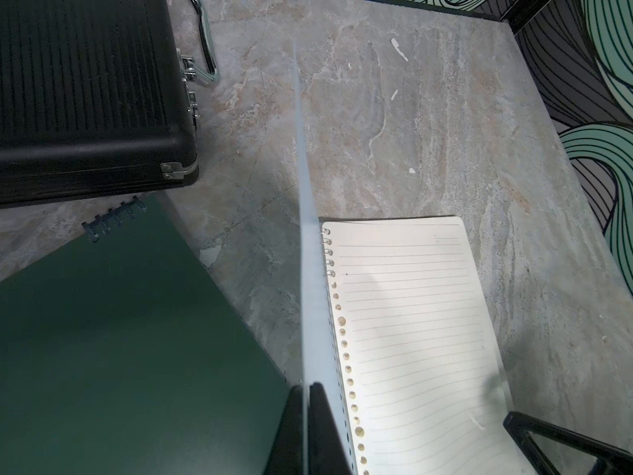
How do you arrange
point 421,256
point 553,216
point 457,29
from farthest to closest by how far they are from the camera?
point 457,29, point 553,216, point 421,256

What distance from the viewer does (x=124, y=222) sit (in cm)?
20.5

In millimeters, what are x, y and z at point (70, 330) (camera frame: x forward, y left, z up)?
(178, 172, -61)

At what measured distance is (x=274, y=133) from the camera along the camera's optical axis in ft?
0.905

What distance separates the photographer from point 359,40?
1.166ft

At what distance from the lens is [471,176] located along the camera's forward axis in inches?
13.81

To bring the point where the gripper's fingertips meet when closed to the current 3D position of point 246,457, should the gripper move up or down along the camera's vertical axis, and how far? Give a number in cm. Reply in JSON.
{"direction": "down", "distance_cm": 10.0}

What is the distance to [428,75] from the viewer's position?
380 millimetres

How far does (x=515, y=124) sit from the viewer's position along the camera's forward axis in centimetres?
41.4

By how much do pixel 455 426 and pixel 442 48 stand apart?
46.1 centimetres

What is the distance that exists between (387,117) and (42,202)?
342 mm

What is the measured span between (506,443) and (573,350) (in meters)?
0.148

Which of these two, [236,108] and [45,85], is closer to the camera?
[45,85]

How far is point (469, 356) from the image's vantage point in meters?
0.275

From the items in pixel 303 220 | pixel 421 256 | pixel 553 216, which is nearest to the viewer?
pixel 303 220

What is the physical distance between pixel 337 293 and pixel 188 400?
0.464 feet

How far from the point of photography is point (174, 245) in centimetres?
21.3

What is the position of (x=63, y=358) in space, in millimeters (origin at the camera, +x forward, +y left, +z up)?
(173, 172, -77)

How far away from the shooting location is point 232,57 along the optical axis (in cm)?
28.5

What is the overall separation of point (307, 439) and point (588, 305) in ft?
1.478

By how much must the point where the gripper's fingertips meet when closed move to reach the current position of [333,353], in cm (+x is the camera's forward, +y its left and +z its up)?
(13.7, -1.7, -4.3)

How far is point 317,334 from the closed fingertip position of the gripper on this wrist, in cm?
14.1

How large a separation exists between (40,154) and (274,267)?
168mm

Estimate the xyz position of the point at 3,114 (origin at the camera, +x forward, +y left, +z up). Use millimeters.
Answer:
(152, 186, 69)

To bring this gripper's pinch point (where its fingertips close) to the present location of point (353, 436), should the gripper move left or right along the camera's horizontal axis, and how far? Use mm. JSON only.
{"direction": "right", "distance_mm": 34}

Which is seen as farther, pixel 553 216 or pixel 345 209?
pixel 553 216
